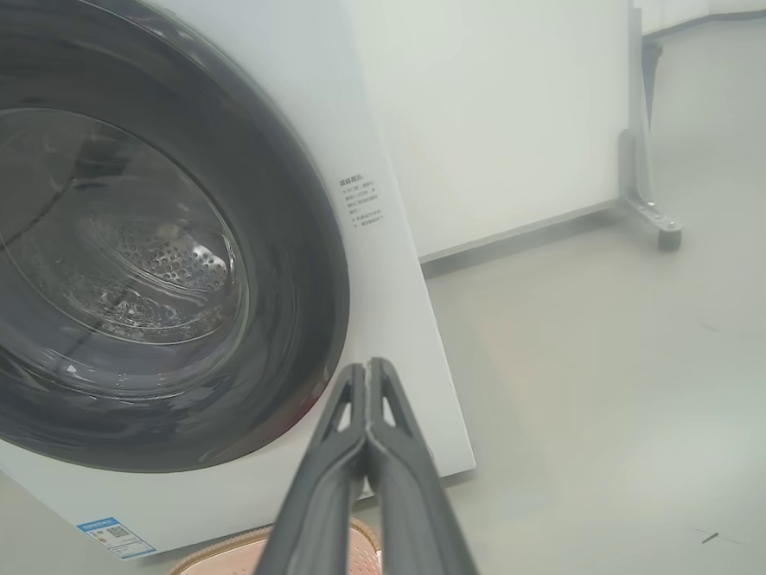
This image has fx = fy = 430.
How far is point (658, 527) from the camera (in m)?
0.444
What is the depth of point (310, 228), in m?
0.325
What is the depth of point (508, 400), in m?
0.684
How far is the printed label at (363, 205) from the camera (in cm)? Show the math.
Actual span ≈ 4.4 cm
Edge pixels: (354, 174), (369, 226)
Span in the image = √((369 - 354)² + (226 - 174)²) = 54 px
Depth = focal length · actual span / span in the image = 430 · 4.4 / 54 = 35.0 cm
